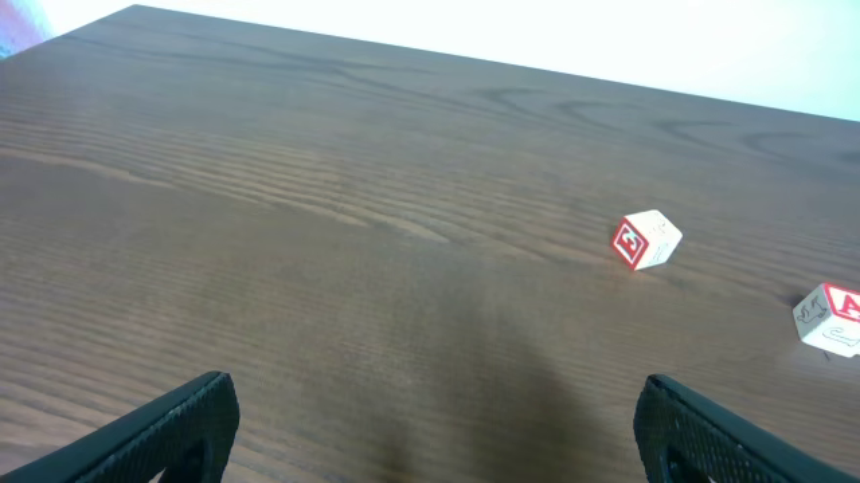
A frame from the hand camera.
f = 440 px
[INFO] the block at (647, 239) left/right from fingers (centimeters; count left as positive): -14.8
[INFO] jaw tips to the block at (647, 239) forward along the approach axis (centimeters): 20.1
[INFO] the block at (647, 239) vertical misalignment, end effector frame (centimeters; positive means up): -5.8
